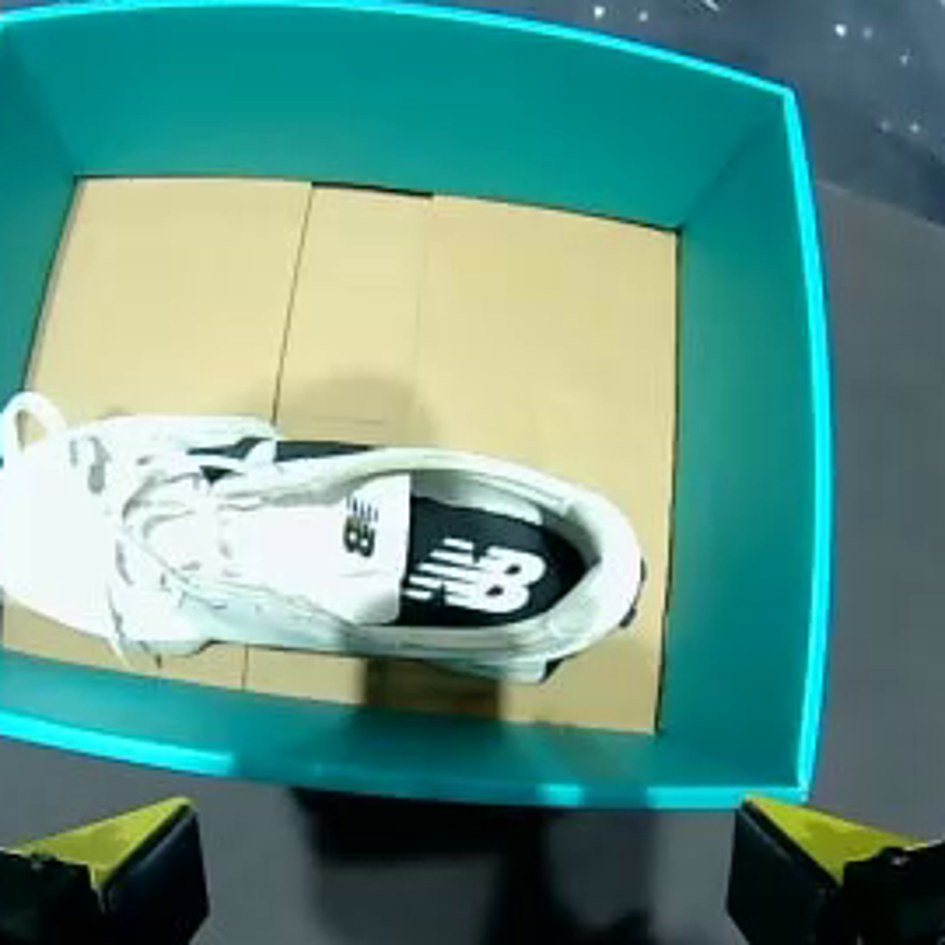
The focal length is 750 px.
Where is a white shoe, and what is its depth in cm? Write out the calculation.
Position in the image: (327, 547)
Edges: (299, 649), (320, 451)
Size in pixels = √((320 - 299)² + (649 - 451)²) = 199 px
Real size ≈ 7.3 cm
Distance = focal length × real size / size in pixels = 750 × 7.3 / 199 = 27.5 cm
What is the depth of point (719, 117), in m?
0.293
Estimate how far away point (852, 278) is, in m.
0.428
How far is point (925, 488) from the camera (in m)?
0.419
